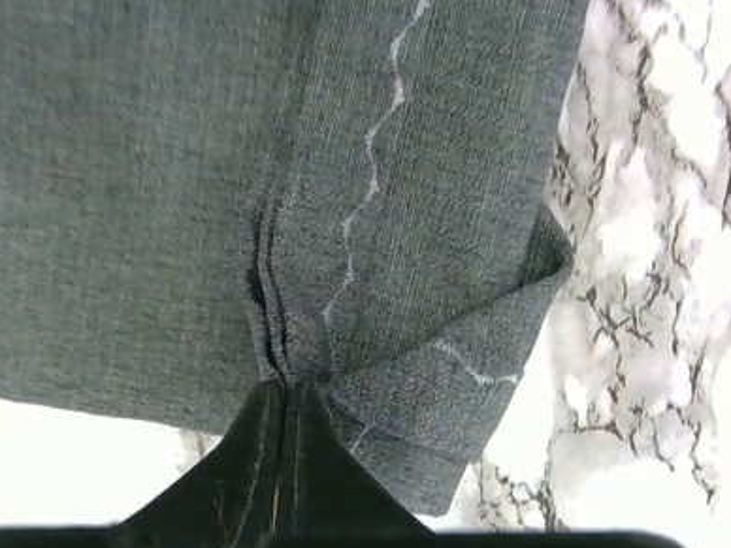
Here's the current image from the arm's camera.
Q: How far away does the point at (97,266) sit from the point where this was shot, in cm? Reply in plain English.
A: From the viewpoint of this photo, the point at (97,266) is 19.4 cm away.
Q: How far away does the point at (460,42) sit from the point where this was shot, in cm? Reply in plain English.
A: From the viewpoint of this photo, the point at (460,42) is 17.9 cm away.
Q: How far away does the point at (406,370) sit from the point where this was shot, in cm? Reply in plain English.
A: From the viewpoint of this photo, the point at (406,370) is 18.8 cm away.
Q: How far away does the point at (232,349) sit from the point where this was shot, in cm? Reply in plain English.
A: From the viewpoint of this photo, the point at (232,349) is 19.7 cm away.
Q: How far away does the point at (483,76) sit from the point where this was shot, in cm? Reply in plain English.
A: From the viewpoint of this photo, the point at (483,76) is 18.1 cm away.
